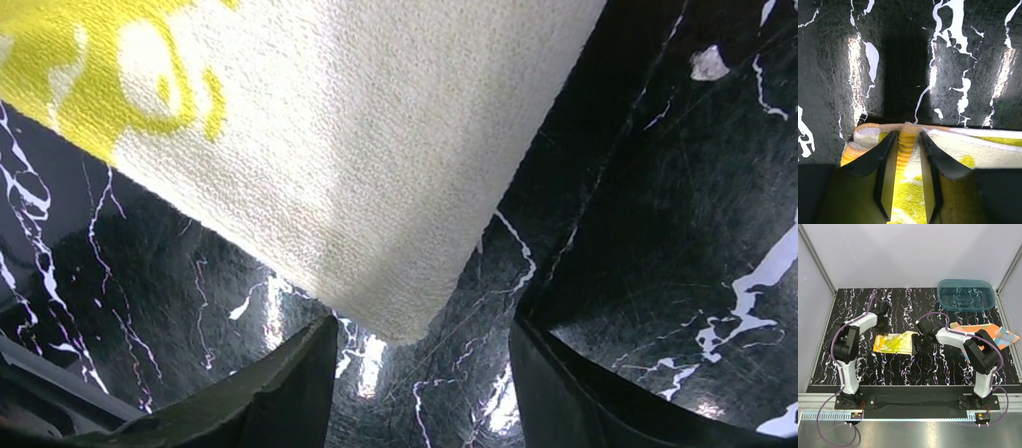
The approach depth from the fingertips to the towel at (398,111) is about 0.015 metres.
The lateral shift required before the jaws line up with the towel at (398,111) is 0.005 metres to the left.
